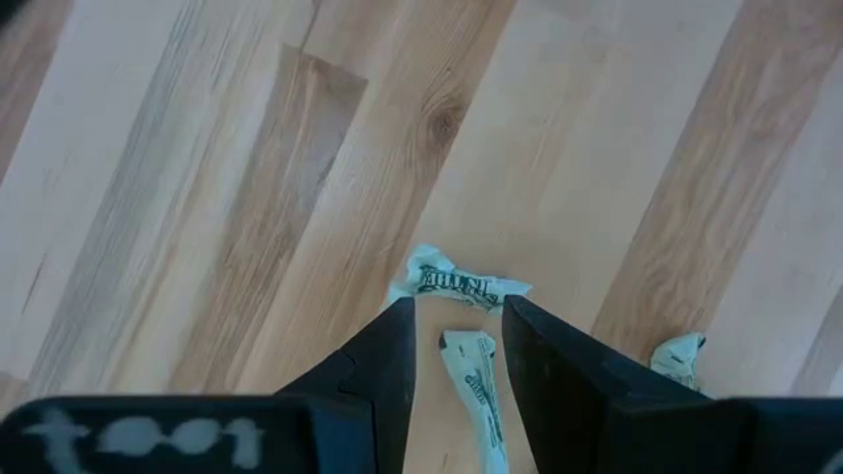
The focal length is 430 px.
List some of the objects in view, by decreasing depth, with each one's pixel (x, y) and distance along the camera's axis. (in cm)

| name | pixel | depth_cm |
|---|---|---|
| light green candy wrapper | [468, 357] | 17.9 |
| light green candy wrapper | [428, 273] | 17.9 |
| light green candy wrapper | [676, 358] | 17.7 |

